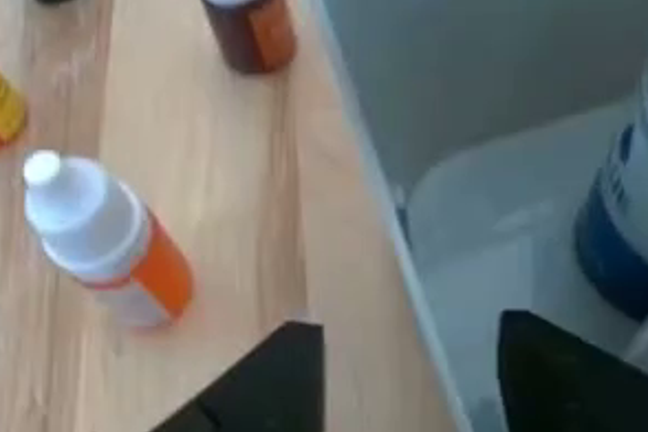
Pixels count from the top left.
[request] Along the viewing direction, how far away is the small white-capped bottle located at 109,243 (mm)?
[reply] 121
